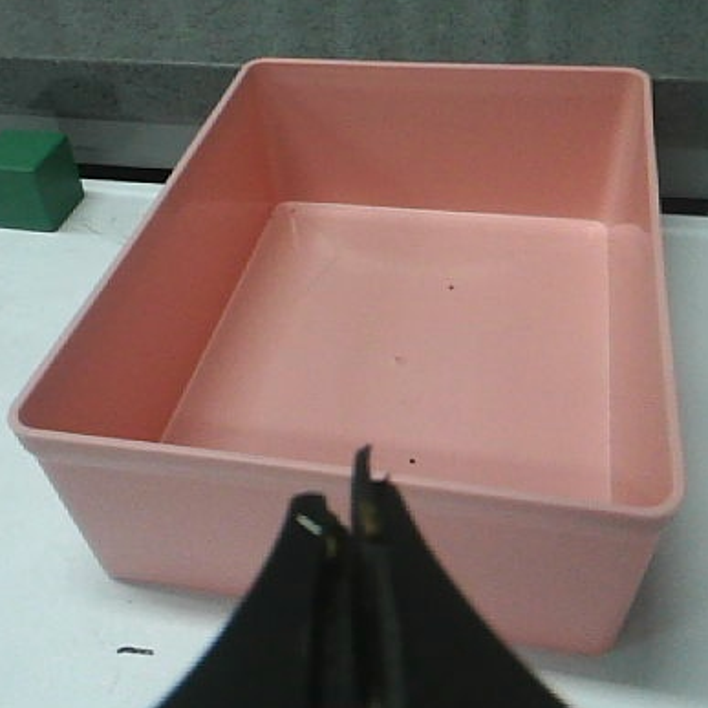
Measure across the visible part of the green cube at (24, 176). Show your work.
Physical span: about 7.1 cm
Endpoints: (12, 130), (39, 229)
Apparent span = sqrt((39 - 12)^2 + (229 - 130)^2) = 103 px
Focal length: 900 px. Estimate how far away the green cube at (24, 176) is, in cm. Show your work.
Depth = focal length * physical span / apparent span = 900 * 7.1 / 103 = 62.0 cm
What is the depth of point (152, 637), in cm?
37.5
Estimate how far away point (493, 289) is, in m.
0.530
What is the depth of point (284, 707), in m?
0.070
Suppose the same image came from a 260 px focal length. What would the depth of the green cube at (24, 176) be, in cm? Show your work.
Depth = focal length * physical span / apparent span = 260 * 7.1 / 103 = 17.9 cm
